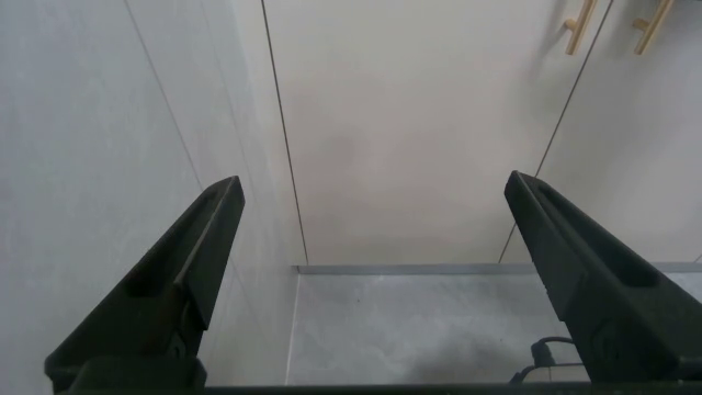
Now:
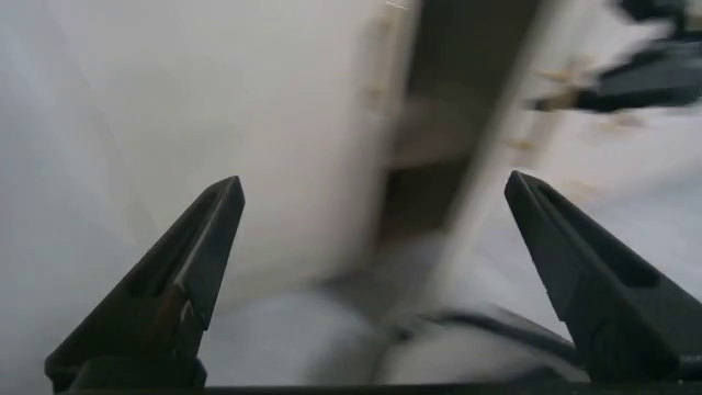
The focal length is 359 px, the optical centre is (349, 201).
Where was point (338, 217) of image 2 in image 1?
[479, 193]
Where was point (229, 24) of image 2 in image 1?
out of view
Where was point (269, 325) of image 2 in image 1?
[379, 302]
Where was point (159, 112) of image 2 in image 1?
[327, 28]
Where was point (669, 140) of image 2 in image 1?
out of view
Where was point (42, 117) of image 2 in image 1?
[233, 15]
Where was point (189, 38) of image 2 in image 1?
out of view
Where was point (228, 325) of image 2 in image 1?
[340, 291]
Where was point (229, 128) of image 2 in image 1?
[388, 57]
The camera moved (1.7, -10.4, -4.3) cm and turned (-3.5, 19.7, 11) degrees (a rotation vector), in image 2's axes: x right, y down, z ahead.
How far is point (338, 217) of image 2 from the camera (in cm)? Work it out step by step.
Match in image 1: (479, 193)
Lens distortion: small
Without the rotation = (479, 193) rotated by (3.5, -19.7, -11) degrees = (346, 160)
Parallax in y = 160 - 217 = -57 px
Pixels from centre = 160 - 201 = -41 px
Depth = (focal length * move down - pixels from centre * move ahead) / parallax = (359 * (-10.4) - (-41) * (-4.3)) / (-57) = (-3733.6 - 176.3) / (-57) = -3909.9 / (-57) = 68.6 cm
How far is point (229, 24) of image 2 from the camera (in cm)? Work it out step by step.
Match in image 1: out of view, so can't triangulate
Estimated depth ~ 37.4 cm
